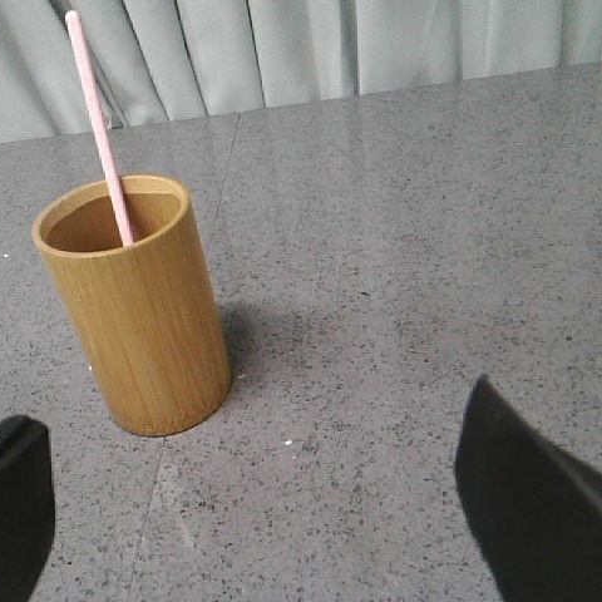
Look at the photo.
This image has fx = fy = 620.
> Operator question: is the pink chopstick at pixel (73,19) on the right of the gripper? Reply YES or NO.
NO
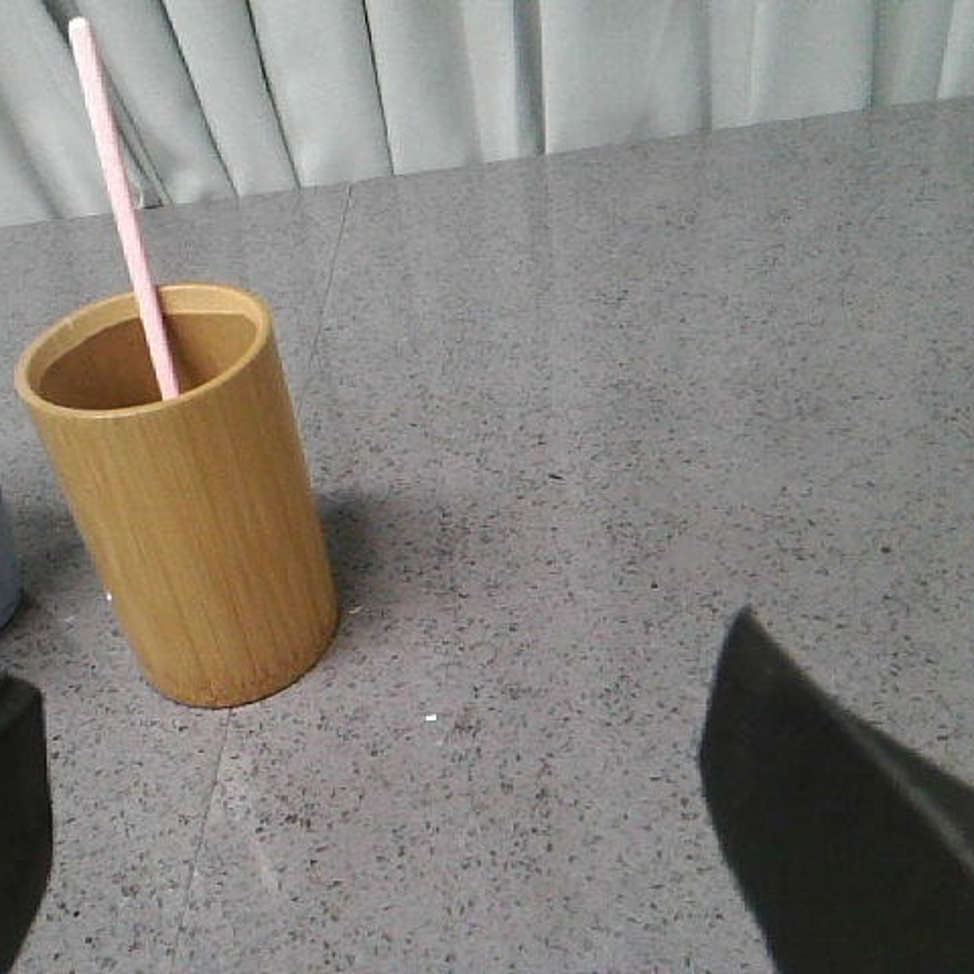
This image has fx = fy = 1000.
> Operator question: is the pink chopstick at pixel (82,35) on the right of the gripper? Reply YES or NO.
NO
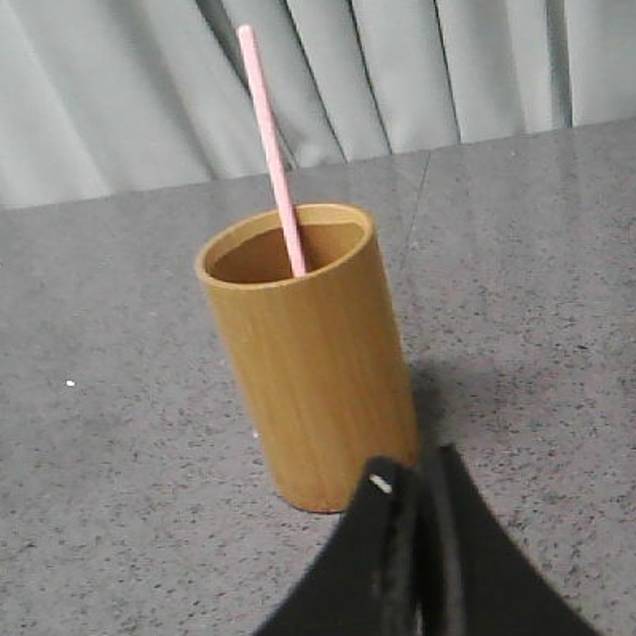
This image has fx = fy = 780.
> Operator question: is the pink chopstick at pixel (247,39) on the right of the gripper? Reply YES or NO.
NO
